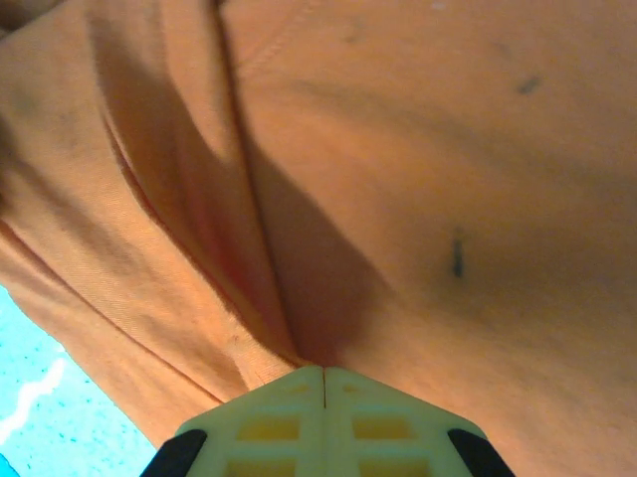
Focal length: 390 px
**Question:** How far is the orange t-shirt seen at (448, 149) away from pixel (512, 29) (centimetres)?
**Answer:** ~3.1 cm

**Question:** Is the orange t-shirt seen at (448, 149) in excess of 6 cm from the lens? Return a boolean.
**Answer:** true

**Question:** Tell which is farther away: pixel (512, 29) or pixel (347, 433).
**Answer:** pixel (512, 29)

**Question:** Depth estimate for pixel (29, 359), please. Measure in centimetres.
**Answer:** ~18.2 cm

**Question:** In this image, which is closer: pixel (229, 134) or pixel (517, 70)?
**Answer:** pixel (517, 70)

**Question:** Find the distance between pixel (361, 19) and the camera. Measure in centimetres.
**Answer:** ~10.2 cm

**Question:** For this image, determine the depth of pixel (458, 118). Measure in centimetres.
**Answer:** ~10.0 cm

